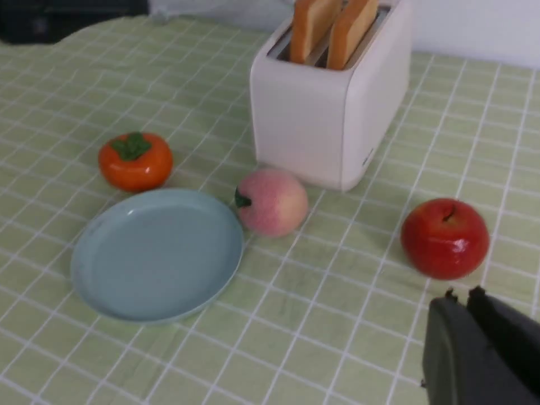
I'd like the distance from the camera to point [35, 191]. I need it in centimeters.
approximately 67.0 centimeters

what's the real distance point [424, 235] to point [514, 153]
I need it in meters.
approximately 0.239 meters

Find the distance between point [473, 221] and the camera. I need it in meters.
approximately 0.481 meters

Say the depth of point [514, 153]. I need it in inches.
approximately 25.1 inches

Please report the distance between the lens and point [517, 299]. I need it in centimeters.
approximately 49.2 centimeters

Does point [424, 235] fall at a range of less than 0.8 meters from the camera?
yes

